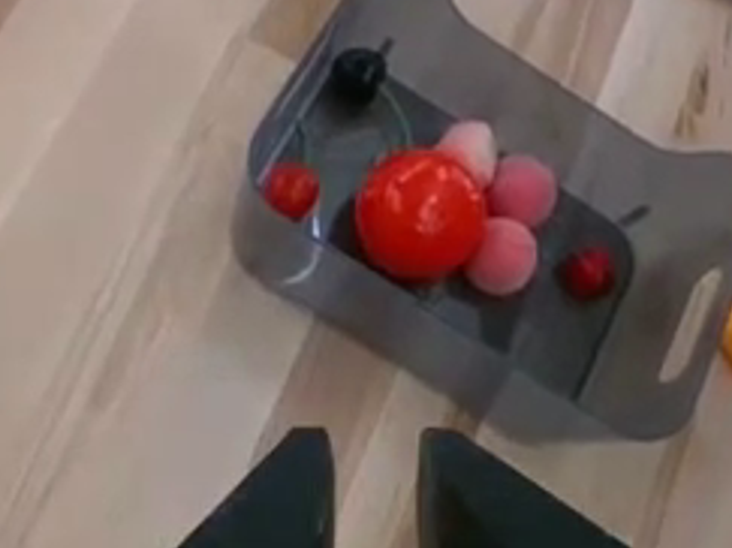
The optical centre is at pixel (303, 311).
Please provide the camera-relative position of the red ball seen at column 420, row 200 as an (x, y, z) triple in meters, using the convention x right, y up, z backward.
(0.049, 0.046, -0.406)
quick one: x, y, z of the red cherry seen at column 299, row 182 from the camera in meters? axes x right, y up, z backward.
(-0.001, 0.056, -0.425)
